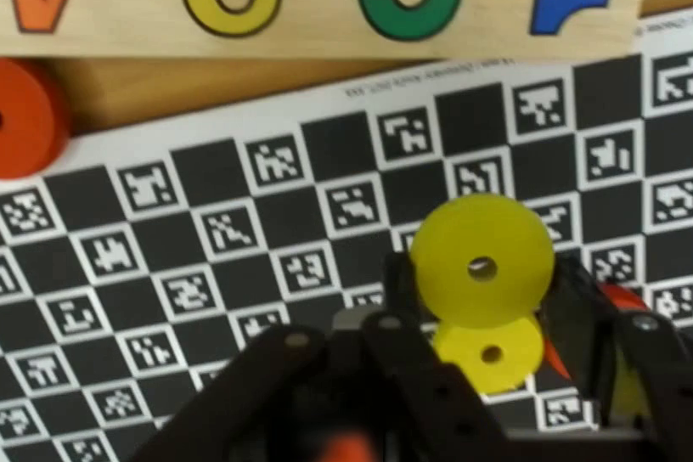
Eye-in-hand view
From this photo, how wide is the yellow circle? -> 0.035 m
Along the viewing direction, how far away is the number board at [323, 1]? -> 0.157 m
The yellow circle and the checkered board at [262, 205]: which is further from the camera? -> The checkered board
